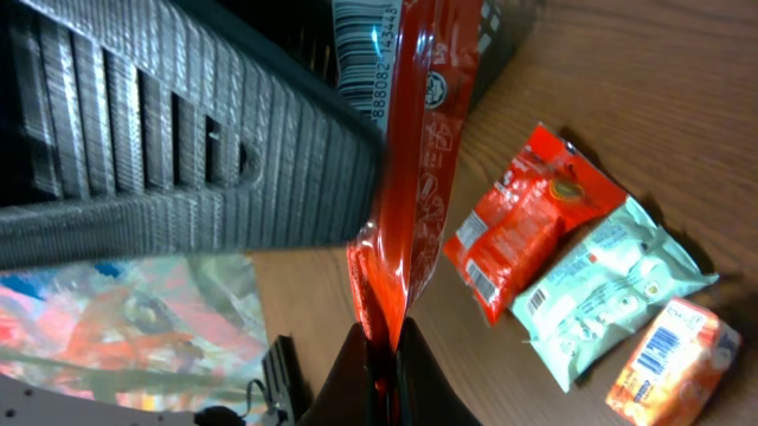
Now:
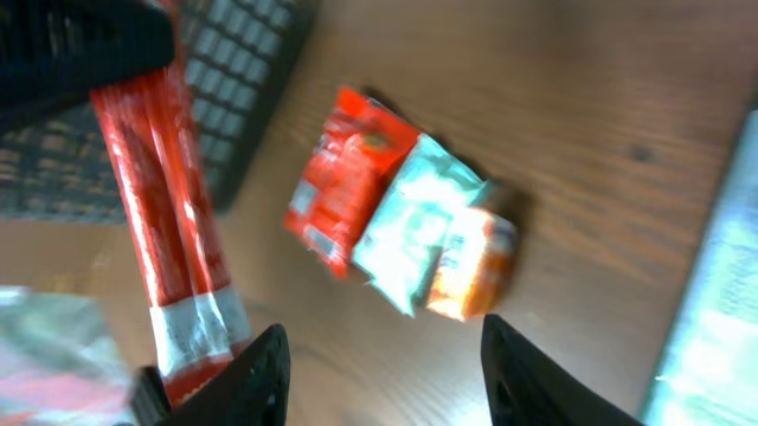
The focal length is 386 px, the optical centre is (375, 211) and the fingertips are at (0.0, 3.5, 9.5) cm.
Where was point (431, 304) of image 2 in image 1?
[612, 401]
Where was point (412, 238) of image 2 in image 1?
[594, 310]
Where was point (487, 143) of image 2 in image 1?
[718, 226]
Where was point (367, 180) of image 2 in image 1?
[548, 231]
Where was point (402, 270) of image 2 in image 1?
[571, 341]
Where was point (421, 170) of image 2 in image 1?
[622, 239]
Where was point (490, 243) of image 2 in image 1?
[709, 354]
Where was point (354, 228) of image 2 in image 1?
[521, 278]
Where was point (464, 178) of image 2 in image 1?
[680, 263]
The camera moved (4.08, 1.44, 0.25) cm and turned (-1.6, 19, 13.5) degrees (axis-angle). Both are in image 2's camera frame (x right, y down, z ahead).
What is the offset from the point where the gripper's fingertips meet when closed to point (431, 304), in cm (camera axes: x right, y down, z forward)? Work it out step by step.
Same point in image 1: (612, 401)
Lens distortion: small
With the camera's turn undone = (612, 401) rotated by (1.6, -19, -13.5) degrees = (490, 325)
Disparity in x = 490 - 431 = 59 px
Pixels from centre = 490 - 375 = 115 px
Depth = (focal length * move right - pixels from centre * move ahead) / disparity = (386 * 4.08 - 115 * 0.25) / 59 = (1574.88 - 28.75) / 59 = 1546.13 / 59 = 26.2 cm
Right of the camera = (x - centre x) * depth / focal length = (431 - 375) * 26.2 / 386 = 3.8 cm
Down from the camera = (y - centre y) * depth / focal length = (304 - 211) * 26.2 / 386 = 6.3 cm
Offset = (right, down, depth) - fingertips = (3.8, 6.3, 26.2) - (0.0, 3.5, 9.5) = (3.8, 2.8, 16.7) cm
Between the fingers? no
